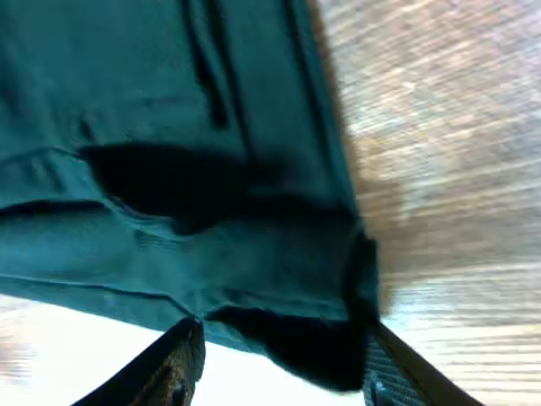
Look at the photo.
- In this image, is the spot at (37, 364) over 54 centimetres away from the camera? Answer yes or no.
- no
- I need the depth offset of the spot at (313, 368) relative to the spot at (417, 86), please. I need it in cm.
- That's about 2.8 centimetres.
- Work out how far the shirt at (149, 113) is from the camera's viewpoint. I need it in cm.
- Estimated at 8.8 centimetres.
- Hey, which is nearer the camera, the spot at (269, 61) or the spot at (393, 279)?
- The spot at (269, 61), I think.
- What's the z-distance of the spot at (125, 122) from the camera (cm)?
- Looks like 9.2 centimetres.
